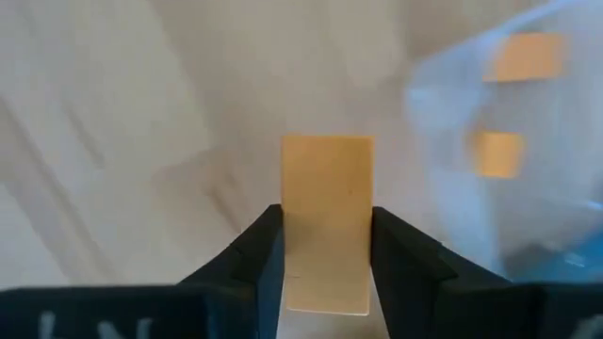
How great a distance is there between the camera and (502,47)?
0.211 metres

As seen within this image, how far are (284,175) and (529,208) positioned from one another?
0.241 metres

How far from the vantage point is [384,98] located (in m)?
0.204

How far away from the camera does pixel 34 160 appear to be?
0.176 metres

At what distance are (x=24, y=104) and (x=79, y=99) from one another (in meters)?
0.028

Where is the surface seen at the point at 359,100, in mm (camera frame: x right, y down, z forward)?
(39, -47, 201)

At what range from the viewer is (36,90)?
169mm

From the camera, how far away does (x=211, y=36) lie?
17.8 cm

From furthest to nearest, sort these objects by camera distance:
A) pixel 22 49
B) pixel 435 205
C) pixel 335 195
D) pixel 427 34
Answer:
pixel 435 205 → pixel 427 34 → pixel 22 49 → pixel 335 195

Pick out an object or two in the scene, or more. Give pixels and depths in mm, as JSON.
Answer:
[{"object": "pale orange block", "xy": [328, 203], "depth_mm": 98}]

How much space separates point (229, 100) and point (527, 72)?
21.3 centimetres

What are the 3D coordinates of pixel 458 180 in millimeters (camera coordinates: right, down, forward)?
(117, 7, 224)

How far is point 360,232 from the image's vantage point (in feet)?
0.323

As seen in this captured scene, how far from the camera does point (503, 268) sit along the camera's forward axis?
25.2cm

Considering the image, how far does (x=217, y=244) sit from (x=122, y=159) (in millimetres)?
80

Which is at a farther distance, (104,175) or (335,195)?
(104,175)

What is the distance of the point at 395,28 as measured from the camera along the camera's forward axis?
0.196 meters

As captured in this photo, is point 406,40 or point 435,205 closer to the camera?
point 406,40
